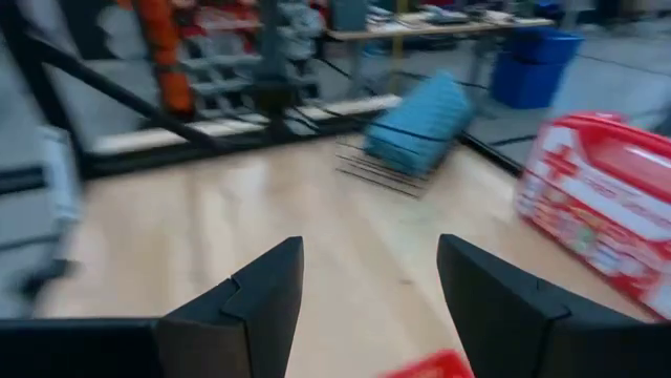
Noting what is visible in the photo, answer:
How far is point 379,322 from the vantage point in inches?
14.78

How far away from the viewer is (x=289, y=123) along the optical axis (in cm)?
75.3

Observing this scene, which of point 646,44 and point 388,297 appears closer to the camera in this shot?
point 388,297

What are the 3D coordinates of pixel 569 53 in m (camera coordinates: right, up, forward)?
(1.997, 1.182, 2.880)

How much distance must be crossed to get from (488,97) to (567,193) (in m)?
3.28

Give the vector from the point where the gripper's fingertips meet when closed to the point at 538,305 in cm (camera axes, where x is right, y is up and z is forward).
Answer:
(2.7, -0.3, -4.7)

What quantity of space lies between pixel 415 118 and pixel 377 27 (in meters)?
1.93

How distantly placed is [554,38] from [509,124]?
0.79m

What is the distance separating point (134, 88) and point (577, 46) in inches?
142.31

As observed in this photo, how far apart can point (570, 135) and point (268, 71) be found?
20.04 inches

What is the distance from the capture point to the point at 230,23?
2.10 m

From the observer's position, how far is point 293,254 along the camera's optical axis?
8.8cm

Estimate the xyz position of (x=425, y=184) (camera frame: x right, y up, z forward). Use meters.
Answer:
(0.156, 0.012, 0.603)

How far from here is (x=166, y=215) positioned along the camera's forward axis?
21.04 inches

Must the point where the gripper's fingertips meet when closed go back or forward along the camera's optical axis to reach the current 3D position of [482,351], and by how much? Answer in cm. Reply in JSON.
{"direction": "back", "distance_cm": 3.0}

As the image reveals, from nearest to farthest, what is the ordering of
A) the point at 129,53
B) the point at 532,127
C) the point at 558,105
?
the point at 129,53 → the point at 532,127 → the point at 558,105

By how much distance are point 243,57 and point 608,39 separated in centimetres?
573.4

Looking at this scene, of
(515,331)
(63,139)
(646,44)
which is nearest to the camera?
(515,331)

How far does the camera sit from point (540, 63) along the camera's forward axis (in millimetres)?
2874

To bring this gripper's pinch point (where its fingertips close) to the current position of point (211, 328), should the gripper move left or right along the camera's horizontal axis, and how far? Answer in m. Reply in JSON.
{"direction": "left", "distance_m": 0.028}

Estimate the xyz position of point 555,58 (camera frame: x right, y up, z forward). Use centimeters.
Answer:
(187.0, 113.6, 288.0)

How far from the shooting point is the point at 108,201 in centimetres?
56.6

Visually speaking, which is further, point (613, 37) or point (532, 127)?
point (613, 37)

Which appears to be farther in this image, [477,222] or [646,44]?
[646,44]

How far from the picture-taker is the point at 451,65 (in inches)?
152.64

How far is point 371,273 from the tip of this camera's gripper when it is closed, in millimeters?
339

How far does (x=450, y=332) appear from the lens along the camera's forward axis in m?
0.36
